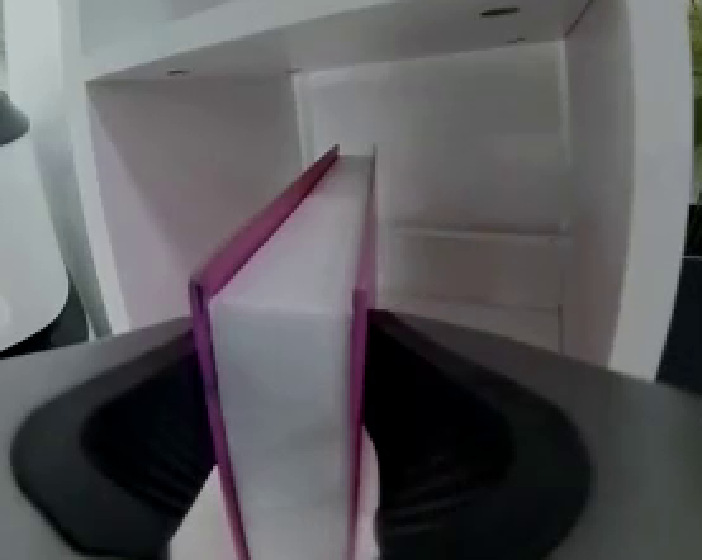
Input: How far off is the white shelf at column 340, row 13 from whoever took this picture (cm)? Format: JSON
Output: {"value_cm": 10.1}
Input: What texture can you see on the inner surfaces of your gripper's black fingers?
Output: The black finger pads have faint ridges on them.
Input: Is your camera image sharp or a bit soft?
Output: A bit soft and blurry
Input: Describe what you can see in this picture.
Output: My gripper is holding a thick book with a pink-purple cover and pale pages in front of an open white shelf compartment.
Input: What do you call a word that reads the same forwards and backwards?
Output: A palindrome
